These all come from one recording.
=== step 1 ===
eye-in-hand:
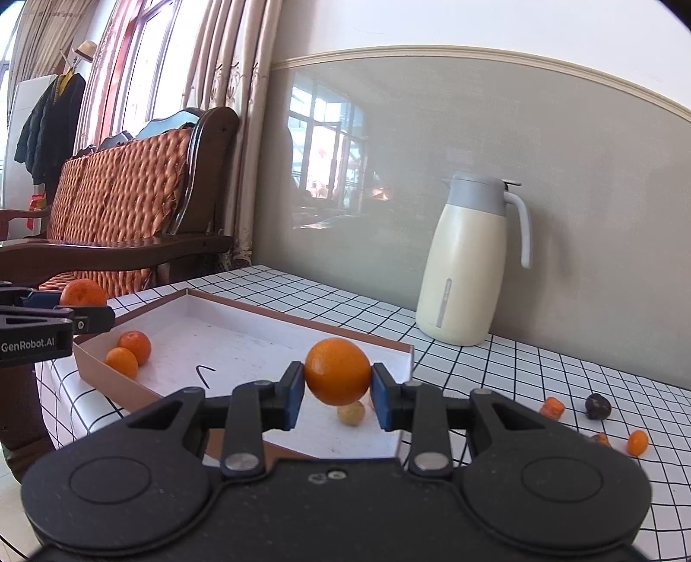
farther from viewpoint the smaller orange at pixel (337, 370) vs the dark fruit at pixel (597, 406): dark fruit
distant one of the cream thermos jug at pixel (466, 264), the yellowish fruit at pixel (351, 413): cream thermos jug
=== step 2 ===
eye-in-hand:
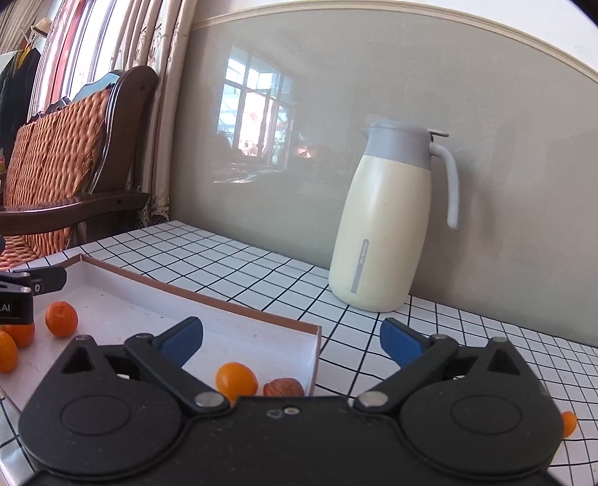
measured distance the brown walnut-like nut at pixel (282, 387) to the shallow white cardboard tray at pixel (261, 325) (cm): 8.0
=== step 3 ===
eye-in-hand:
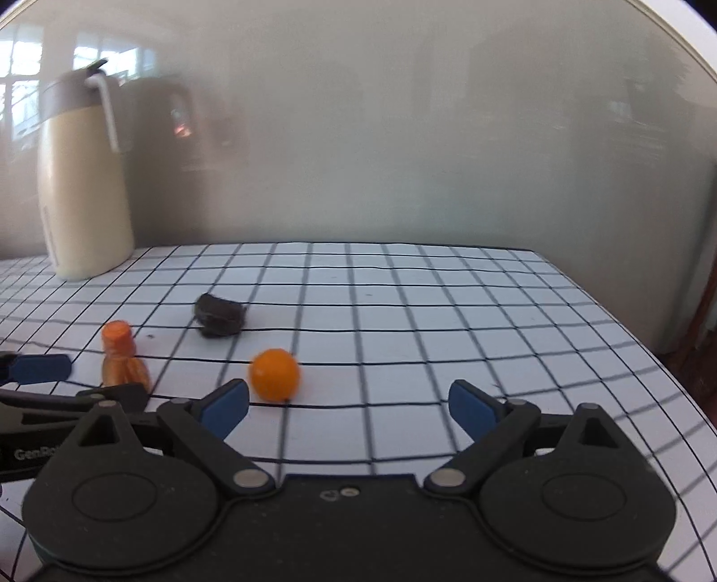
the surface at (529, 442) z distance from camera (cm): 7.6
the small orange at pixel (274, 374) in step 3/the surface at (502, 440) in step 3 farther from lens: small orange at pixel (274, 374) in step 3
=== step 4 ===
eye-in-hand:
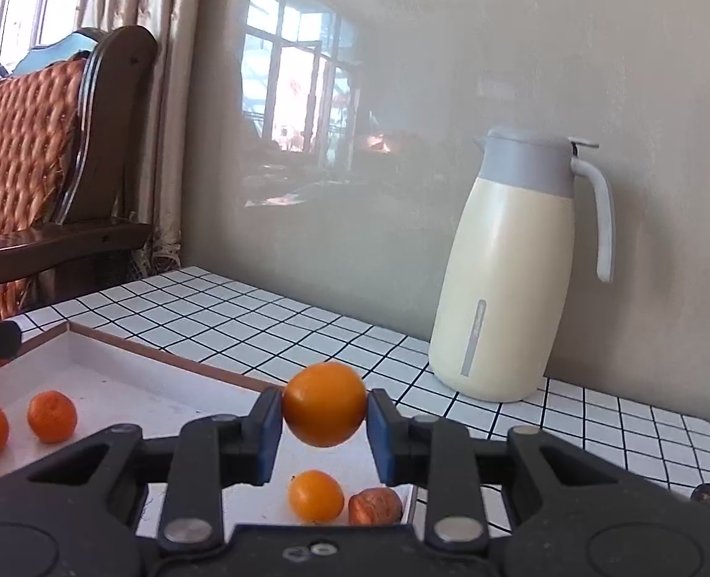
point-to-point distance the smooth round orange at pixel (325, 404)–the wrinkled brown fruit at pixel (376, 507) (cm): 16.1
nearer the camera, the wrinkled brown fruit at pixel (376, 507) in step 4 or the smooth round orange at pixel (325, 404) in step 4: smooth round orange
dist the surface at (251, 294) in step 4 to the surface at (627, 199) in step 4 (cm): 52.6
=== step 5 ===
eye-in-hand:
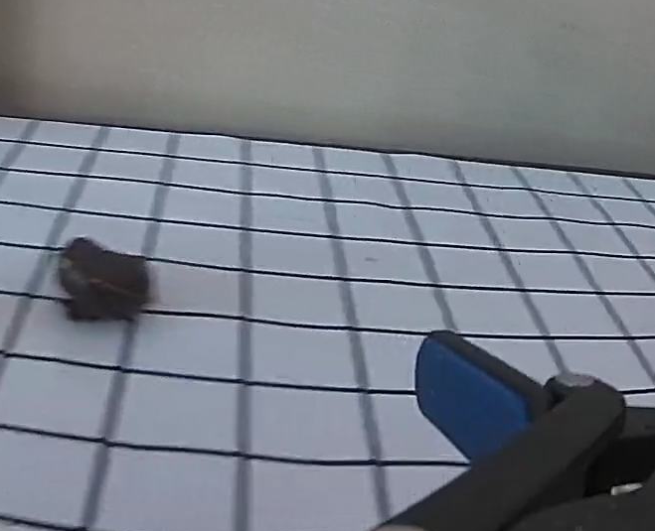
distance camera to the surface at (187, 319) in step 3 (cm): 26.7
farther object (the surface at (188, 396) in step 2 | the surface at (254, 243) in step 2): surface at (254, 243) in step 2
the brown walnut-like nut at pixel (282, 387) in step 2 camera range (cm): 20.6
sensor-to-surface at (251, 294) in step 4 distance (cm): 65.7
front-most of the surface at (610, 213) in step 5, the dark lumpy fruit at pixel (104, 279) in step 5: dark lumpy fruit at pixel (104, 279) in step 5
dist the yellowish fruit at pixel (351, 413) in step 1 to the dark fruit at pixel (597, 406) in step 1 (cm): 32.1
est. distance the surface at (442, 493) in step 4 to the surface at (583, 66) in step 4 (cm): 56.5
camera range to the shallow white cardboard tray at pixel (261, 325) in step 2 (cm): 27.5
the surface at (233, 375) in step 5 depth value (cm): 28.9
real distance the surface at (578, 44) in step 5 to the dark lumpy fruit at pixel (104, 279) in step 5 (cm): 40.1
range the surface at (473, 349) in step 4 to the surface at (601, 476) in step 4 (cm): 38.0
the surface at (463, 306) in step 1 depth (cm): 47.6
